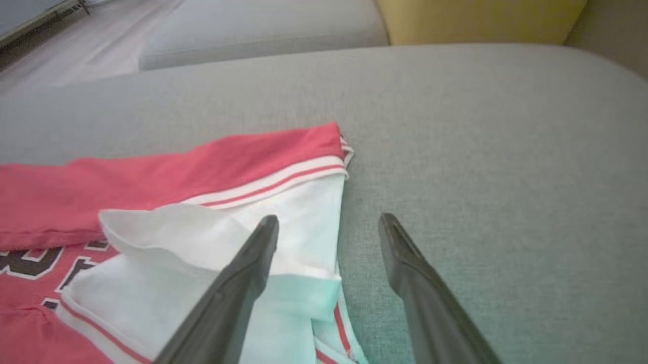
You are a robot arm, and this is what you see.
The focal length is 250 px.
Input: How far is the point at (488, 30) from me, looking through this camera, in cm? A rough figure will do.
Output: ~41 centimetres
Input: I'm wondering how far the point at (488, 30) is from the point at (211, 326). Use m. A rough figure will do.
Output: ~0.57 metres
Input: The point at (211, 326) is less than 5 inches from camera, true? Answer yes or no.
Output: yes
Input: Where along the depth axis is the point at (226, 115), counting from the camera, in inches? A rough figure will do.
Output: ~10 inches
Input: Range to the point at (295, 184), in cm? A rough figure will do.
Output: ~17 centimetres
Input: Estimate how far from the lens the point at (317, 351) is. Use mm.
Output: ~125 millimetres
